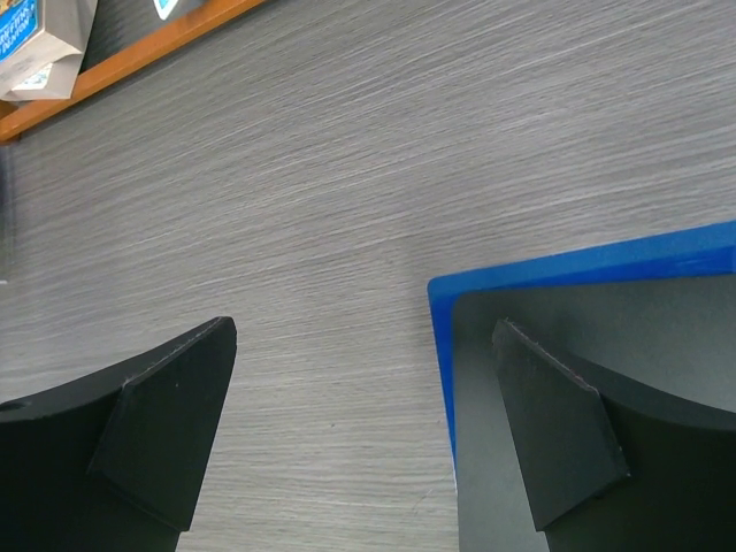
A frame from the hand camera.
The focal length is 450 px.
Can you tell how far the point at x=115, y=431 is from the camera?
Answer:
8.1 cm.
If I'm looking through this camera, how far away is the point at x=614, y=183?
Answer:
24.7 cm.
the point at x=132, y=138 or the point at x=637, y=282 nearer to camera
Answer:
The point at x=637, y=282.
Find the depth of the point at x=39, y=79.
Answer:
41.6 cm.
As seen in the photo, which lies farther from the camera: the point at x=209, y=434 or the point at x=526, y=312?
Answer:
The point at x=526, y=312.
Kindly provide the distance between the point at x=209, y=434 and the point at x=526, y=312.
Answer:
18.9 cm.
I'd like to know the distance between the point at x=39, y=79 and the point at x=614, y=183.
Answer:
49.2 cm.
